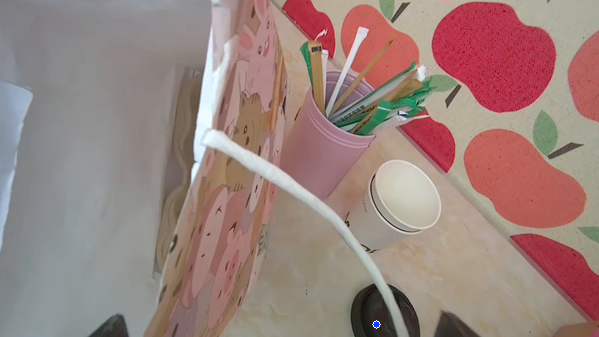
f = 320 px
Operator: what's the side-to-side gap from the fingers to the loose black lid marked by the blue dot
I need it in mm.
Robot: right 119 millimetres
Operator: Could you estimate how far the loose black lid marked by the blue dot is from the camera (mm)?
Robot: 386 millimetres
